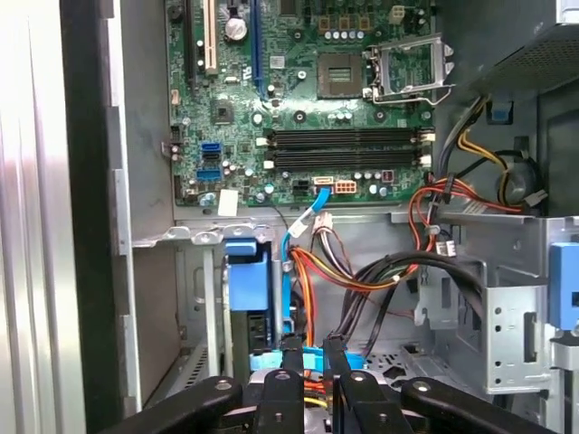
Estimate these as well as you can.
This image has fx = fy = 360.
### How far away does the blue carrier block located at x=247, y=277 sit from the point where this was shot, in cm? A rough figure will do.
~20 centimeters

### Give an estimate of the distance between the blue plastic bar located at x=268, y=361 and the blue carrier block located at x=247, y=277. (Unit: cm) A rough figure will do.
~5 centimeters

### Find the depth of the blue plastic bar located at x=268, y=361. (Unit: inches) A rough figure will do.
~8 inches

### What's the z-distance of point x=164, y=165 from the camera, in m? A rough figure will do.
~0.32 meters

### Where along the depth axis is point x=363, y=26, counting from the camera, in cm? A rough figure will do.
~33 centimeters

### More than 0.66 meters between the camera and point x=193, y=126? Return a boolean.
False

